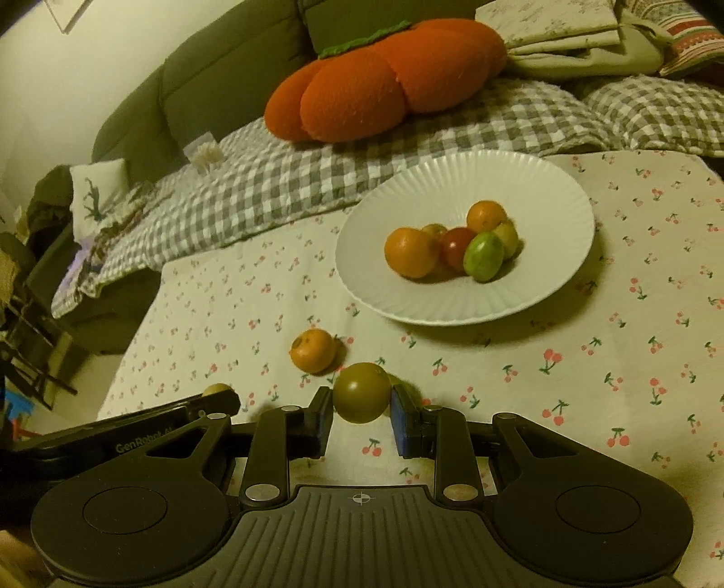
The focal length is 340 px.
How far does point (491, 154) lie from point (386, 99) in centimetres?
12.9

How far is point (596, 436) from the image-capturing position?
150 mm

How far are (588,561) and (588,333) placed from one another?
0.195 m

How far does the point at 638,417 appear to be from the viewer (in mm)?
142

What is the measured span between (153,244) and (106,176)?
0.817 metres

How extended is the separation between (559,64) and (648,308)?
41.2 centimetres

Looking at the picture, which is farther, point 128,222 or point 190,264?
point 128,222

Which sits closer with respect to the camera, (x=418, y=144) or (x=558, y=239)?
(x=558, y=239)

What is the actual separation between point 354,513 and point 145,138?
4.444 feet

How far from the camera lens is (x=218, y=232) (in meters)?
0.466

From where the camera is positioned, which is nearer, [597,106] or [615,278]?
[615,278]

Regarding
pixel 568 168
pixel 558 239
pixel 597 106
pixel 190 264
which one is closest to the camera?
pixel 558 239

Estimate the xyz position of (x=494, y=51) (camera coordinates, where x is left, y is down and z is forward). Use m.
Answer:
(-0.167, -0.335, 0.311)

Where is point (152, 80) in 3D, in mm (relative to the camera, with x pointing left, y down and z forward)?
(791, -872, 852)

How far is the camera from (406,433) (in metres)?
0.096

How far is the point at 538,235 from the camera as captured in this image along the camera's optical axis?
235mm

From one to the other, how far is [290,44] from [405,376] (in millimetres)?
922

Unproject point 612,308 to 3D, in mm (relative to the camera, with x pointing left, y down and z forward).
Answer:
(-174, -3, 189)

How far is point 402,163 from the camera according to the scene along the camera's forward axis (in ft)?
1.178

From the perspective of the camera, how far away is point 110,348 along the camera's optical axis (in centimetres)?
105.3

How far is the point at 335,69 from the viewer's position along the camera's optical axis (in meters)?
0.329

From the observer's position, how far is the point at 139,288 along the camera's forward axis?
2.082 feet

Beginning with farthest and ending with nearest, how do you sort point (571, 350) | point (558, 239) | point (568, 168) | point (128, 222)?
point (128, 222)
point (568, 168)
point (558, 239)
point (571, 350)
